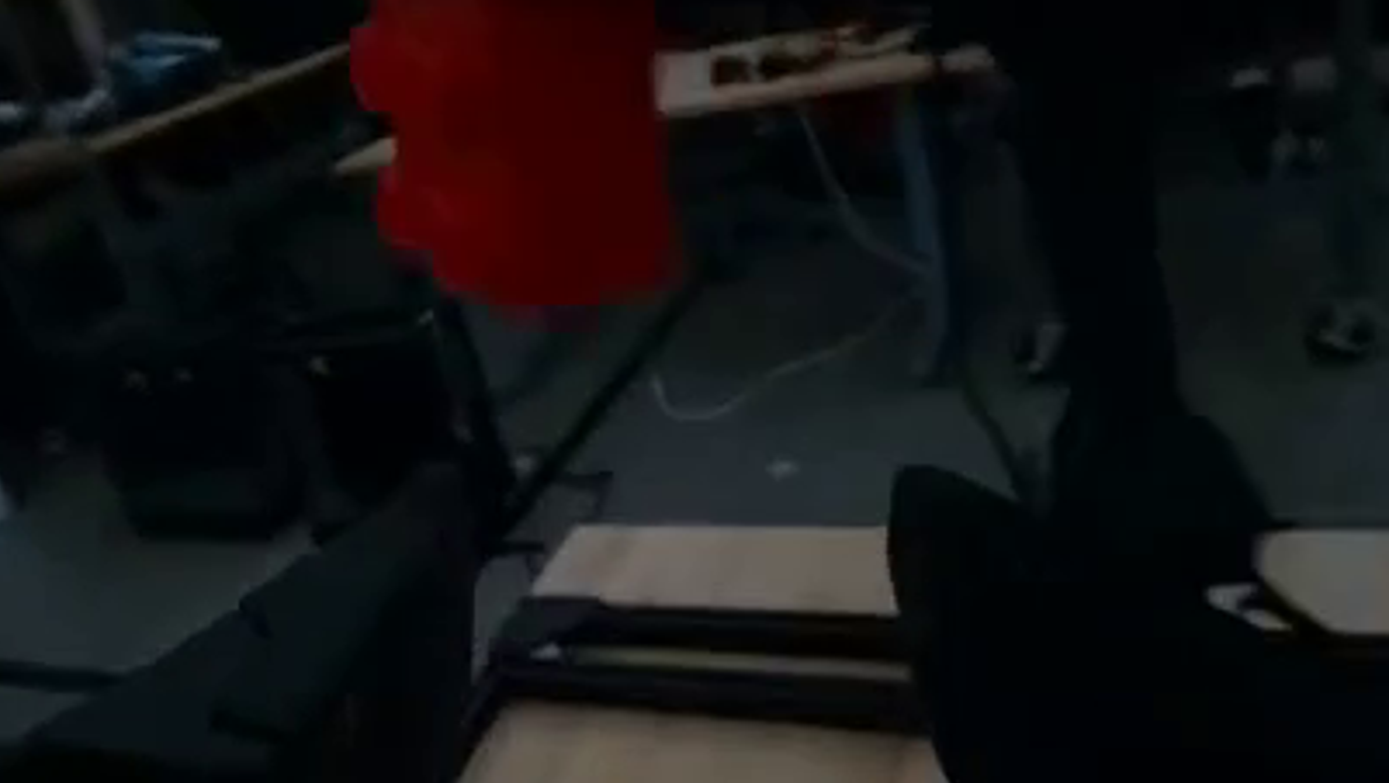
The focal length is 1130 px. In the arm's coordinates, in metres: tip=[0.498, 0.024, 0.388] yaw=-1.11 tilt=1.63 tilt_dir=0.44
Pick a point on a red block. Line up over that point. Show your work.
Red block: pixel (497, 43)
Where the gripper would land: below the picture
Offset right in the picture ~ -0.009 m
Offset up in the picture ~ 0.017 m
Picture right, in the arm's axes = (cos(yaw), sin(yaw)) = (cos(-1.11), sin(-1.11)) = (0.445, -0.896)
Picture up, in the arm's axes = (-sin(yaw), cos(yaw)) = (0.896, 0.445)
Move = offset right * picture right + offset up * picture up = -0.009 * (0.445, -0.896) + 0.017 * (0.896, 0.445) = (0.011, 0.016) m
New position = tip + move = (0.498, 0.024) + (0.011, 0.016) = (0.509, 0.040) m
Distance to move = sqrt(0.011**2 + 0.016**2) = 0.019 m
Lined up before the move (within 0.02 m)? 0.019 < 0.02, so yes
